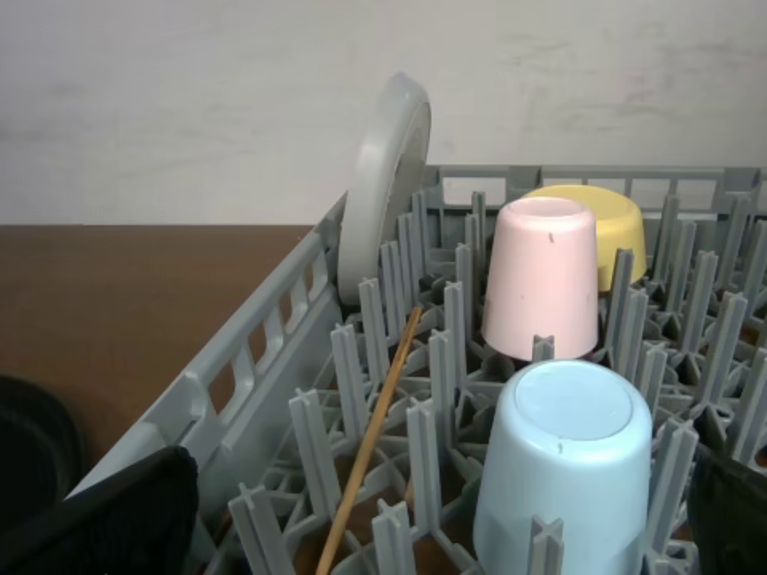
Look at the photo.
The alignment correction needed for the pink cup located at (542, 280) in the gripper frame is 0.057 m to the right and 0.048 m down.
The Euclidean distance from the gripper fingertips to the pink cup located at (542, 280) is 0.213 m.
